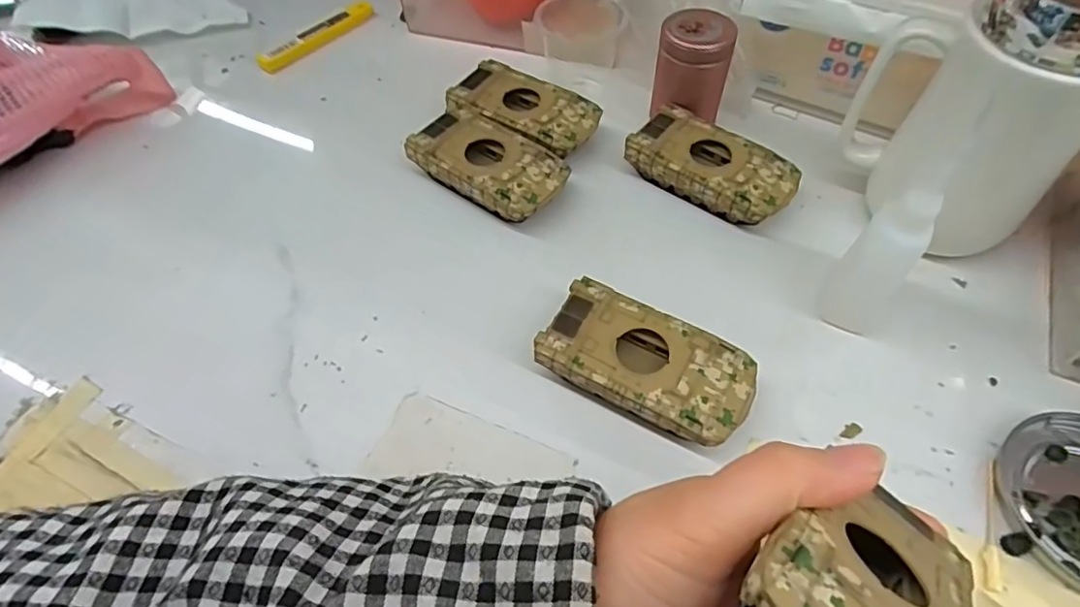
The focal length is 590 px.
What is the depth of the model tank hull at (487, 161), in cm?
36.2
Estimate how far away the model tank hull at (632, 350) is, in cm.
28.2
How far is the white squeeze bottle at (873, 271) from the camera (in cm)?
28.1
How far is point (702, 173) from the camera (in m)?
0.343
